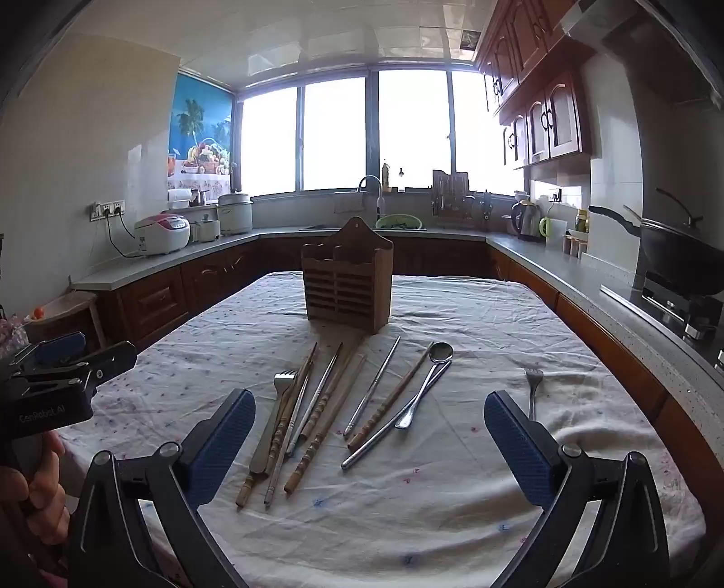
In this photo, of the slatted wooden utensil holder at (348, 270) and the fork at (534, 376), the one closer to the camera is the fork.
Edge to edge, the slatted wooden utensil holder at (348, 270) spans 0.157 m.
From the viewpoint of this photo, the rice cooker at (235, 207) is 1.704 m away.
